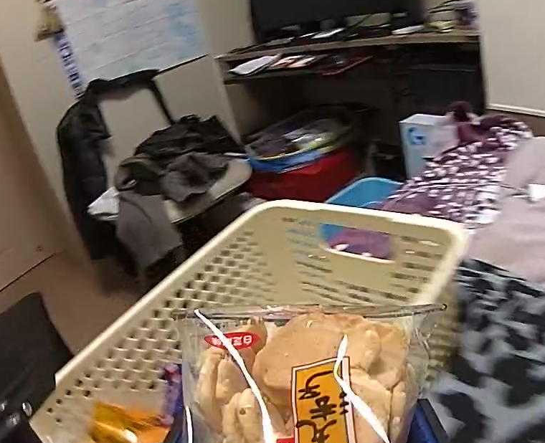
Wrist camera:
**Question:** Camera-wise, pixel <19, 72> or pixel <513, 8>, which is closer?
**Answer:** pixel <513, 8>

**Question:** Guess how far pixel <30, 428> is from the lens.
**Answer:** 0.14 meters

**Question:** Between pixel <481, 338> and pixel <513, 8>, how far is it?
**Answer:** 1.15 meters

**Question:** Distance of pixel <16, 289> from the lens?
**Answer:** 2.45 meters

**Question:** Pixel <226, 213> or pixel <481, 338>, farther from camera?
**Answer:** pixel <226, 213>

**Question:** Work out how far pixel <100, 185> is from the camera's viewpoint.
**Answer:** 1.64 meters

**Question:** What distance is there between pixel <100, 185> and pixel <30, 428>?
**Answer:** 1.62 meters

